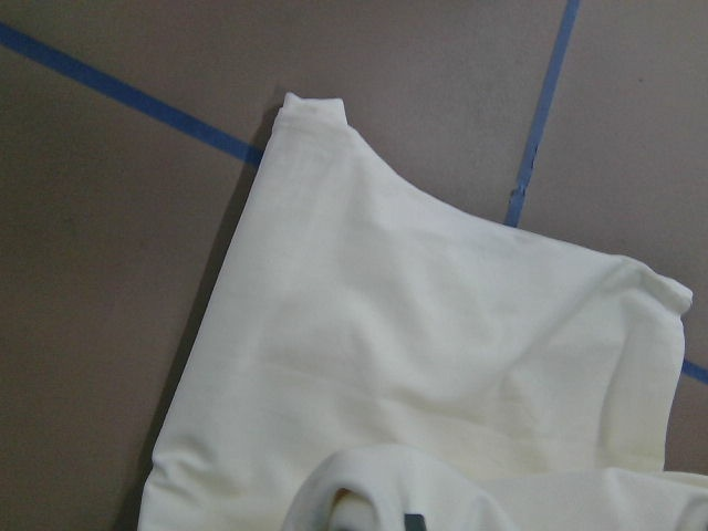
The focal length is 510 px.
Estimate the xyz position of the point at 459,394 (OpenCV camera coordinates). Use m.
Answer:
(0.062, 0.074, 0.304)

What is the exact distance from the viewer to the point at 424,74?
324mm

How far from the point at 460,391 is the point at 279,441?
0.110 metres

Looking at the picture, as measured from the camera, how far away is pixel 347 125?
11.60 inches

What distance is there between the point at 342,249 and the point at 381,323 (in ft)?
0.156

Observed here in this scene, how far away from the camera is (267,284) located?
27.1 centimetres

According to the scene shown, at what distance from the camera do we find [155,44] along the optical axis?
10.76 inches

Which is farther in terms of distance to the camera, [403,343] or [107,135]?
[403,343]

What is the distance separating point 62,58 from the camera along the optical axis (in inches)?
10.11

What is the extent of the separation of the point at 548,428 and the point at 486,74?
0.232 m

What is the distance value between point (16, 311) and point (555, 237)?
30.9 centimetres

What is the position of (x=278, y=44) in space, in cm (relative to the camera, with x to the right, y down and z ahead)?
(-4.4, -12.8, 29.4)

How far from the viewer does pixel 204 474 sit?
10.03 inches

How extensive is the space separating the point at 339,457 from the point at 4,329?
17.1 centimetres

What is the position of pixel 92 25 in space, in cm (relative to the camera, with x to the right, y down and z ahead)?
(-13.5, -12.5, 26.4)

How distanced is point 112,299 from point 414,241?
0.165 meters

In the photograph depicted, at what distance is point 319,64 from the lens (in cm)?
30.0

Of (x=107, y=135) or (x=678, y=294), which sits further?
(x=678, y=294)

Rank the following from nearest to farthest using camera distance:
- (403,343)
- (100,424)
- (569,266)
(100,424) < (403,343) < (569,266)

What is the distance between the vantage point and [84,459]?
0.243 meters

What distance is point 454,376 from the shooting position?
0.304m

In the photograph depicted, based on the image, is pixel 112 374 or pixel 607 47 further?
pixel 607 47

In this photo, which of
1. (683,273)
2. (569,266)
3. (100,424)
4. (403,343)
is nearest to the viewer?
(100,424)
